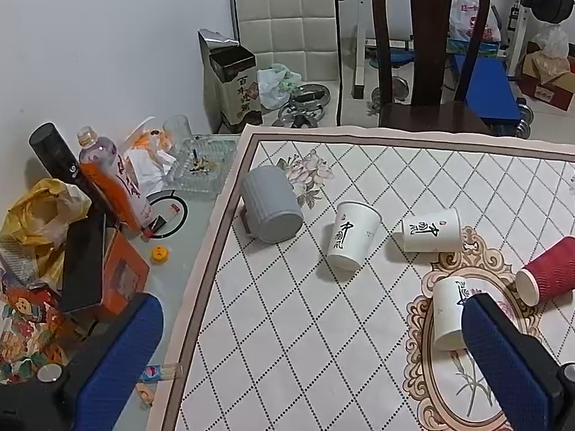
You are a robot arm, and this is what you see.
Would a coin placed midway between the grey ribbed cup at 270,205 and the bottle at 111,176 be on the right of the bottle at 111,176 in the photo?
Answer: yes
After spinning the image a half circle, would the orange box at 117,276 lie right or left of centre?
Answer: right
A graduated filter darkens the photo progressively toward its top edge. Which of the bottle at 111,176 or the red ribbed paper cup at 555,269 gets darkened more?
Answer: the bottle
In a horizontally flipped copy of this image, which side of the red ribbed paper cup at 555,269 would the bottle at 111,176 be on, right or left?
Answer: right
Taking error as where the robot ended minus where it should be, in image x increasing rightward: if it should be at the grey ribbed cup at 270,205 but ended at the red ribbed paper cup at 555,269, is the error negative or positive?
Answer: positive
